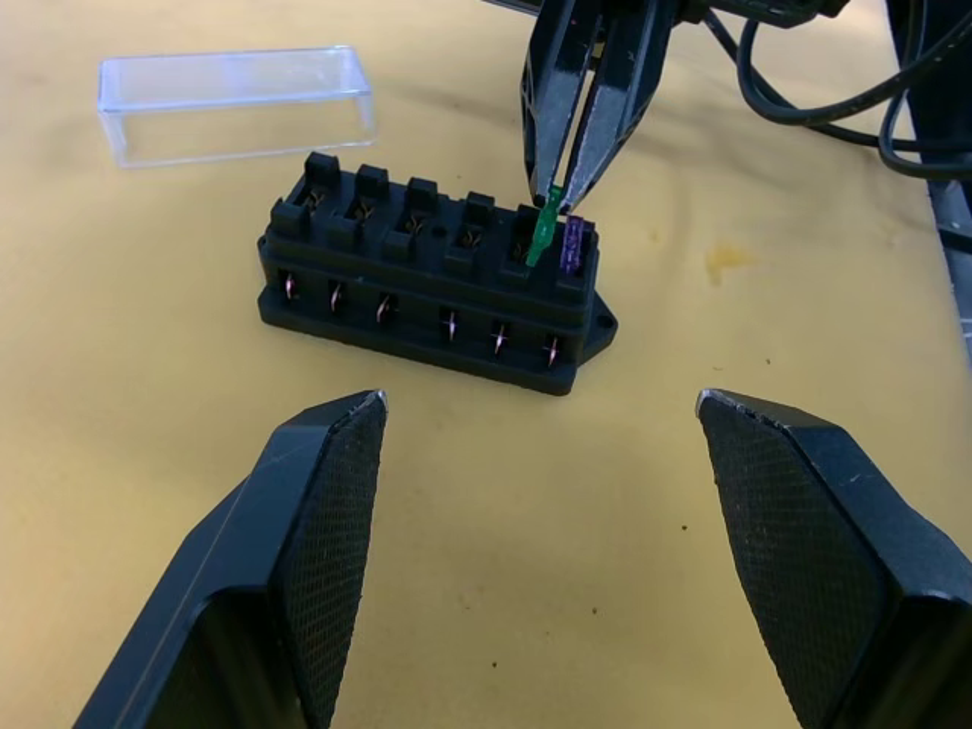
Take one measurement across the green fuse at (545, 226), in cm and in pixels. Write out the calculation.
Real size ≈ 2.2 cm
Edge pixels: (534, 266), (557, 186)
Size in the image = sqrt((557 - 534)^2 + (266 - 186)^2) = 83 px
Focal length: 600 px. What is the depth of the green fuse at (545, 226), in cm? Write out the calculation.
Distance = focal length * real size / size in the image = 600 * 2.2 / 83 = 15.9 cm
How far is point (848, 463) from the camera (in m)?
0.068
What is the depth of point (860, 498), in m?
0.063
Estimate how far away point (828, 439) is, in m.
0.072
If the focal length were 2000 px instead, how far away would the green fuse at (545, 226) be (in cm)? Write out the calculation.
Distance = focal length * real size / size in the image = 2000 * 2.2 / 83 = 53.0 cm
